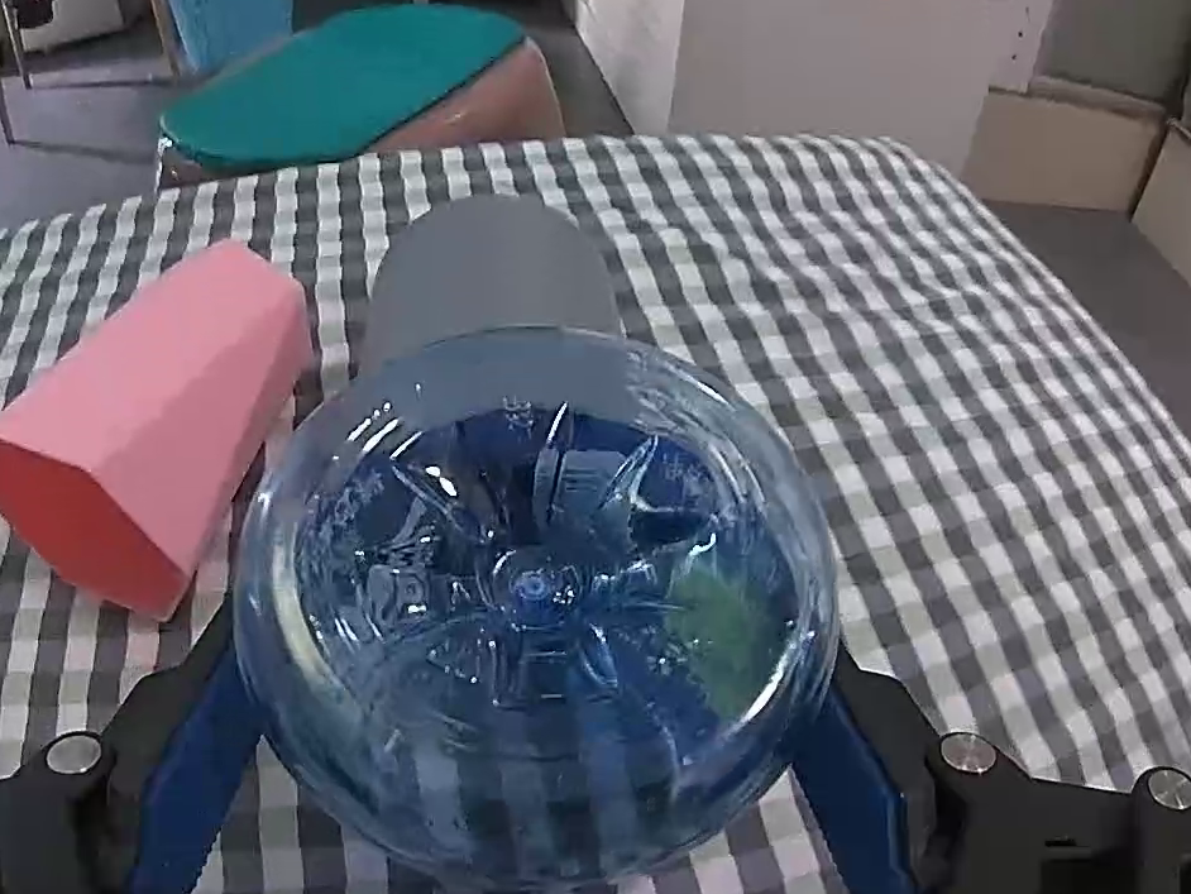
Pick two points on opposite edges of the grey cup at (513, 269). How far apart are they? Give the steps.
Physical span: about 6.2 cm
Edge pixels: (371, 292), (602, 255)
Span in the image = sqrt((602 - 371)^2 + (292 - 255)^2) = 234 px
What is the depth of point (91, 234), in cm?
31.2
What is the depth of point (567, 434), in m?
0.087
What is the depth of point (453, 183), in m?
0.332
